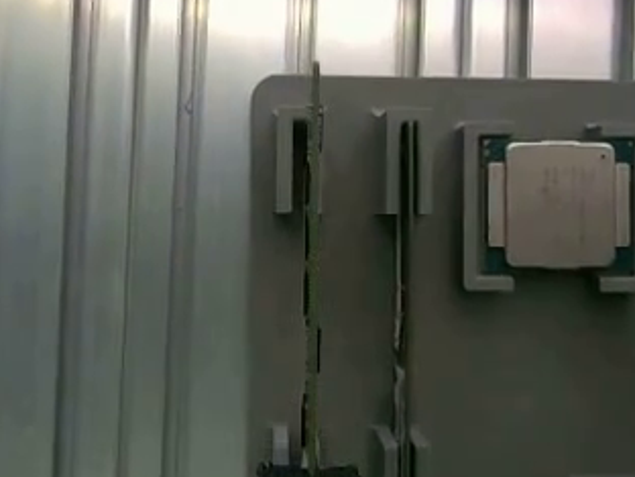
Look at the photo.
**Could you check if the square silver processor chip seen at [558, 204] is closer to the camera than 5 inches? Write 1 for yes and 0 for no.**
0

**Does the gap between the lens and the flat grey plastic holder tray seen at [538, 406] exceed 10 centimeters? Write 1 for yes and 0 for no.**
1

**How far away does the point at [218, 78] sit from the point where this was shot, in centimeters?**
29 centimeters

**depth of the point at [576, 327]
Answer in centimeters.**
29 centimeters

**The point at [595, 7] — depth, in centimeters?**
30 centimeters

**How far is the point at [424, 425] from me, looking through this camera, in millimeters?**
290 millimeters

